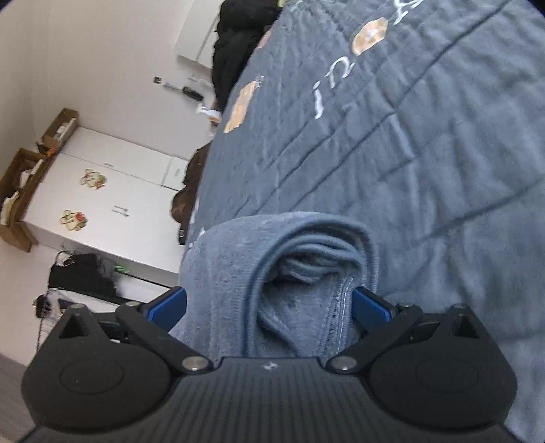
[request] What's the distance to the spread @ 279,273 from the camera position?
A. 132 millimeters B. 214 millimeters
[reply] A. 132 millimeters
[request] What's the distance to point 311,181 from the camera position?
A. 232 millimeters B. 462 millimeters C. 117 millimeters D. 918 millimeters
[reply] A. 232 millimeters
[request] What's the distance to point 285,224 from the camera position?
A. 35 millimeters B. 124 millimeters C. 65 millimeters
[reply] B. 124 millimeters
[request] What's the distance to point 439,307 from the camera position?
A. 141 millimeters B. 92 millimeters C. 60 millimeters D. 39 millimeters
[reply] B. 92 millimeters
